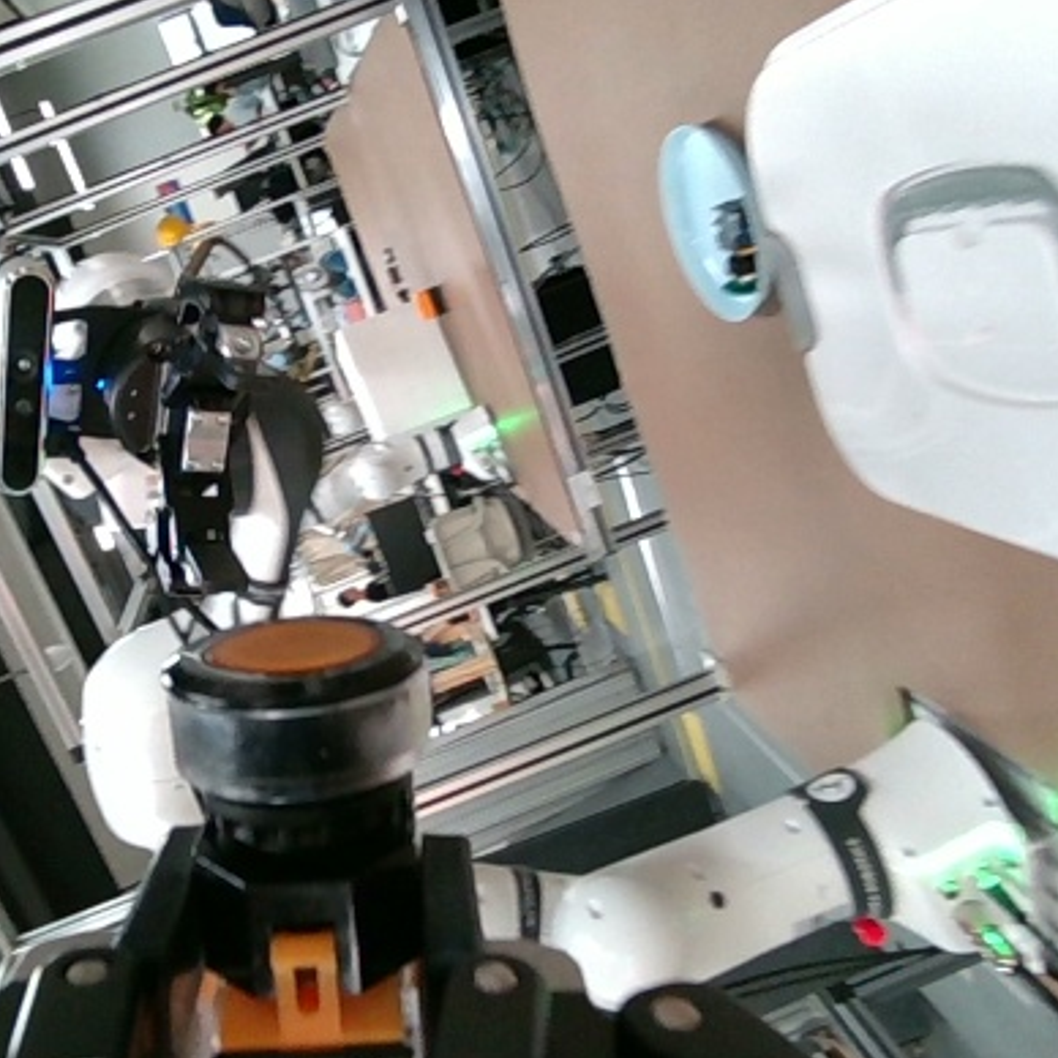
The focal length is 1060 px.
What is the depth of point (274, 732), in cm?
13.3
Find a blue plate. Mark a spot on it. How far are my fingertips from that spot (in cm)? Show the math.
Where the fingertips would meet: at (324, 895), depth ≈ 16.4 cm
Blue plate: at (715, 219), depth ≈ 96.3 cm
Ahead = object depth − fingertip depth = 96.3 − 16.4 = 79.9 cm
Right of the fingertips ≈ 30.5 cm
Down from the fingertips ≈ -32.7 cm
Distance = √(ahead² + right² + down²) = √(79.9² + 30.5² + (-32.7)²) = 91.6 cm
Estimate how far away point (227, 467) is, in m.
0.497
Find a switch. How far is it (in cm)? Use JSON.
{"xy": [306, 704], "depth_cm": 13.3}
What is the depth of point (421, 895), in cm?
14.1
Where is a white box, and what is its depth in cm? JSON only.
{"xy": [1043, 263], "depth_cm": 37.2}
